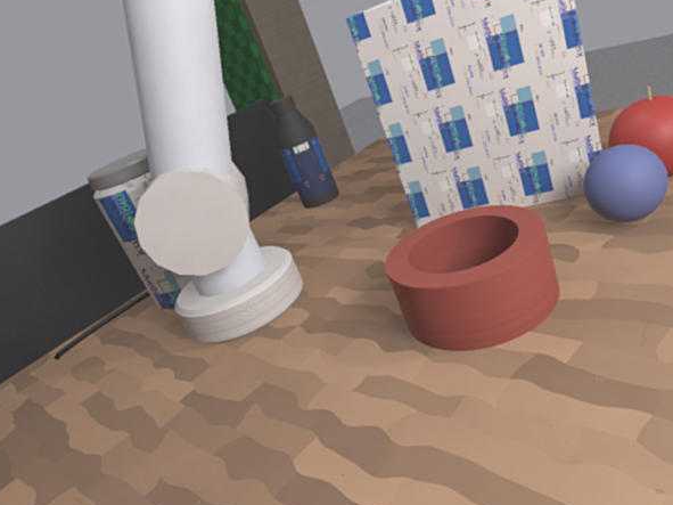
range to the box located at [482, 90] (centimetres) ... 45.2
deeper object, the ball located at [625, 182] vs the bottle located at [303, 154] ... bottle
depth to the spot at [466, 128] (centimetres) ... 47.2
depth at the spot at [387, 89] (centimetres) ... 47.7
